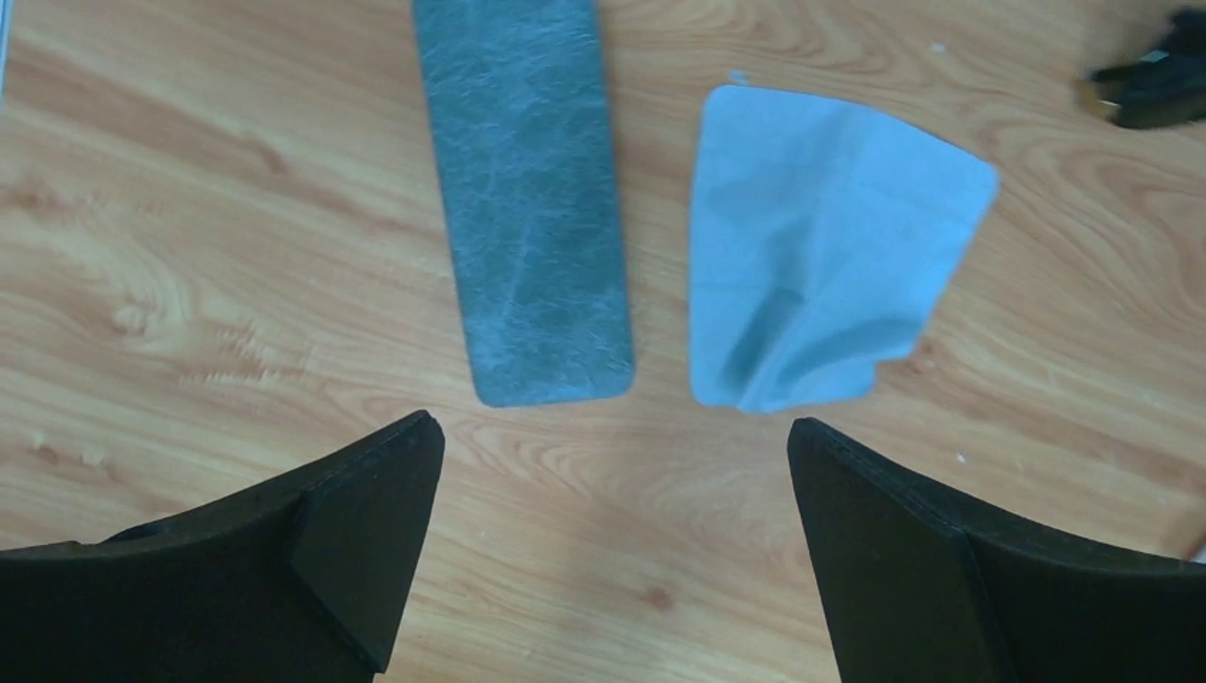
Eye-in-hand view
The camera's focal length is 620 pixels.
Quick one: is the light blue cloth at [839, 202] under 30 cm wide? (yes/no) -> yes
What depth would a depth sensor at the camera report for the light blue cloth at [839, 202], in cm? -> ~26.2 cm
